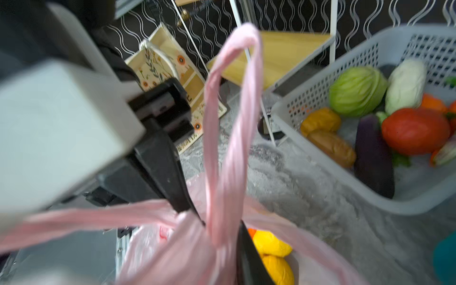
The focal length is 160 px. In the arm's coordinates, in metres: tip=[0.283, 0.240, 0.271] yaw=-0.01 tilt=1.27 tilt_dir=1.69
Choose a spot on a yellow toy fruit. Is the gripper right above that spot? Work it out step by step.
Yellow toy fruit: pixel (268, 244)
Going straight down, the gripper lands at: (276, 278)
Gap right in the picture: about 0.004 m
Gap up in the picture: about 0.032 m
Picture right, in the arm's axes = (cos(yaw), sin(yaw)) = (cos(-0.01), sin(-0.01)) = (1.000, -0.010)
Picture up, in the arm's axes = (-sin(yaw), cos(yaw)) = (0.010, 1.000)
Move = gap right * picture right + gap up * picture up = 0.004 * (1.000, -0.010) + 0.032 * (0.010, 1.000) = (0.004, 0.032) m
Target = tip + move = (0.283, 0.240) + (0.004, 0.032) = (0.287, 0.272) m
Length of the move = sqrt(0.004^2 + 0.032^2) = 0.032 m
Lined up (within 0.02 m)? 0.032 >= 0.02, so no
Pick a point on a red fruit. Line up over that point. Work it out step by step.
Red fruit: pixel (404, 130)
Going straight down, the gripper lands at: (276, 278)
Gap right in the picture: about 0.249 m
Gap up in the picture: about 0.152 m
Picture right, in the arm's axes = (cos(yaw), sin(yaw)) = (cos(-0.01), sin(-0.01)) = (1.000, -0.010)
Picture up, in the arm's axes = (-sin(yaw), cos(yaw)) = (0.010, 1.000)
Move = gap right * picture right + gap up * picture up = 0.249 * (1.000, -0.010) + 0.152 * (0.010, 1.000) = (0.251, 0.150) m
Target = tip + move = (0.283, 0.240) + (0.251, 0.150) = (0.534, 0.390) m
Length of the move = sqrt(0.251^2 + 0.150^2) = 0.292 m
Lined up to begin with (within 0.02 m)? 0.292 >= 0.02, so no
